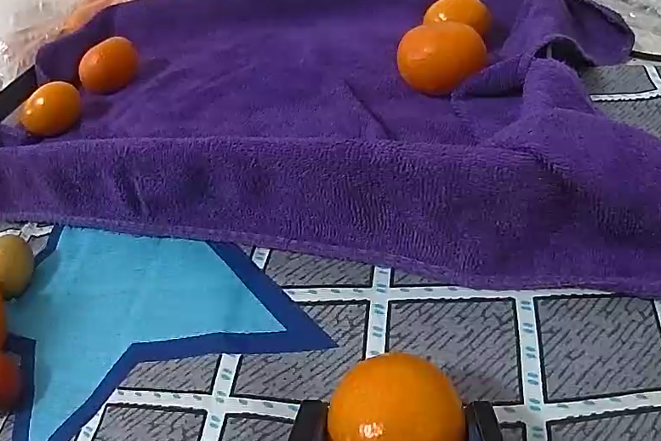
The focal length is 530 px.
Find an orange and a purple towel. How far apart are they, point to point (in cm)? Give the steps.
Orange: pixel (396, 424), depth ~ 10.1 cm
Purple towel: pixel (269, 120), depth ~ 22.2 cm
Offset across the image ~ 11.6 cm
Depth offset = 22.2 - 10.1 = 12.1 cm
Straight-line distance = sqrt(offset across the image**2 + depth offset**2) = sqrt(11.6**2 + 12.1**2) = 16.8 cm
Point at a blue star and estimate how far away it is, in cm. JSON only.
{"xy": [109, 300], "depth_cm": 16.7}
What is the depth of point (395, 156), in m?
0.142
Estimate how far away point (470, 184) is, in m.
0.140
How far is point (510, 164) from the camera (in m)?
0.136
